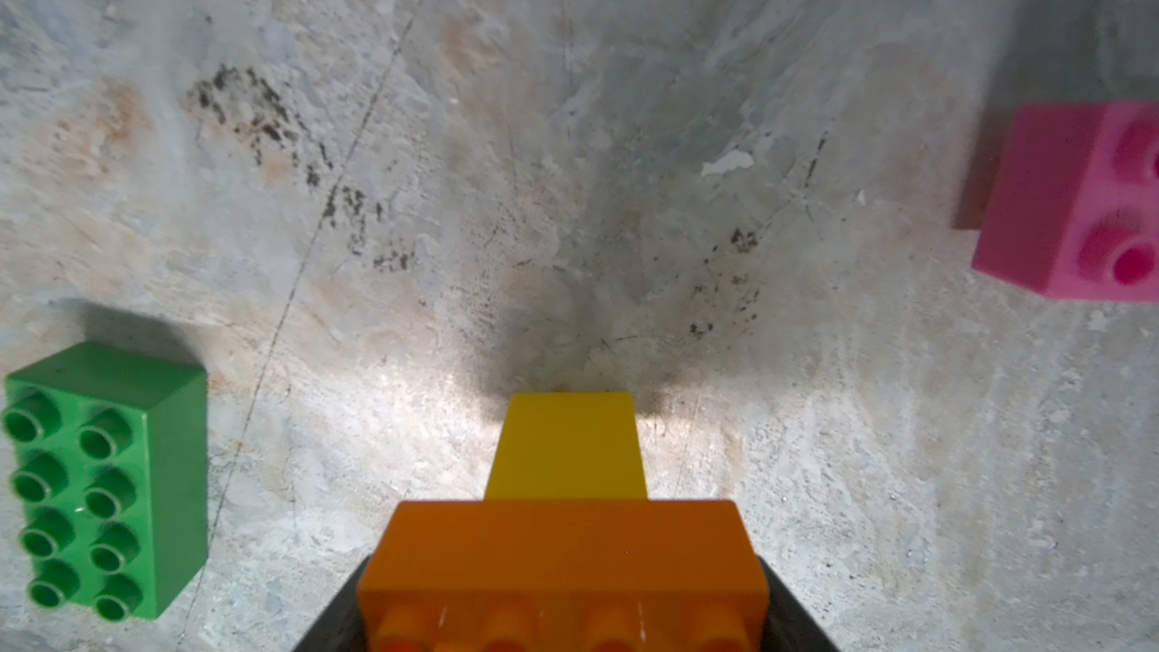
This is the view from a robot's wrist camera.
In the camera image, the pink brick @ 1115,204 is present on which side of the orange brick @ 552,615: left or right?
right
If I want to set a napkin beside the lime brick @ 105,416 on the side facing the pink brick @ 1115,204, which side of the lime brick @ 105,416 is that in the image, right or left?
right
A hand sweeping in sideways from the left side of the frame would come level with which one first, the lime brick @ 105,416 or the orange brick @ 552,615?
the lime brick
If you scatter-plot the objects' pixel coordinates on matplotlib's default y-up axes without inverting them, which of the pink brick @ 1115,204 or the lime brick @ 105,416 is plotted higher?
the lime brick
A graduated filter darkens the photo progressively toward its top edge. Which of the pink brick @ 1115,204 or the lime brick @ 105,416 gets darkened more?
the pink brick
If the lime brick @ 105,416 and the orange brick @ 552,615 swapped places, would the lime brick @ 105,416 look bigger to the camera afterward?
yes
